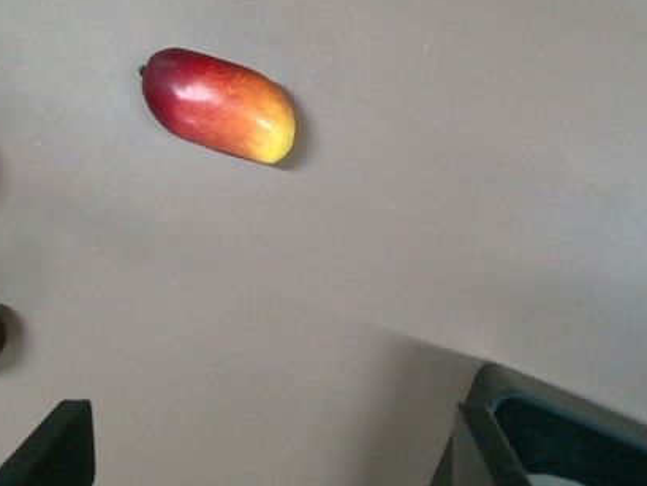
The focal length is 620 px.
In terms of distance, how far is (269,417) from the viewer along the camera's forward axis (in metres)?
0.487

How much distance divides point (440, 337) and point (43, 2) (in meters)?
0.412

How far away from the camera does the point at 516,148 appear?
0.447 metres

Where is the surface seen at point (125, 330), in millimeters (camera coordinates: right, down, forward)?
(-159, 69, 495)

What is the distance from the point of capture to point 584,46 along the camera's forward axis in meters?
0.436

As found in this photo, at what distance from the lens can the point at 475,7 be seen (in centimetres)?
44.2

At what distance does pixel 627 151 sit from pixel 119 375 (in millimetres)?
425

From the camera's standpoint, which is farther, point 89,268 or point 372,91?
point 89,268

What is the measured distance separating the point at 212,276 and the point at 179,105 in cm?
13.7

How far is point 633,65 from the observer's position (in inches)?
17.04

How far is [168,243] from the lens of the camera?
485 millimetres

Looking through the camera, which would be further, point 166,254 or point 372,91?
point 166,254

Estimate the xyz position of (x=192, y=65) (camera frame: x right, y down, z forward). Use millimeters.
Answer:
(-92, -124, 419)

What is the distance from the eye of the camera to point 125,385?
19.65 inches

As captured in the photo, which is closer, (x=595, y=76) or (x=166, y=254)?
(x=595, y=76)

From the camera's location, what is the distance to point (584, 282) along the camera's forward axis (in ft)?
1.478

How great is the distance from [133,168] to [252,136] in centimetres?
11.7

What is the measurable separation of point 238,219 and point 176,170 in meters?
0.063

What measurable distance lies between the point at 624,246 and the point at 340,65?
245 millimetres

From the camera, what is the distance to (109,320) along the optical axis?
0.496 m

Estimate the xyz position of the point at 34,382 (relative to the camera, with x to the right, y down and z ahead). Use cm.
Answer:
(-24.0, 11.5, 50.9)
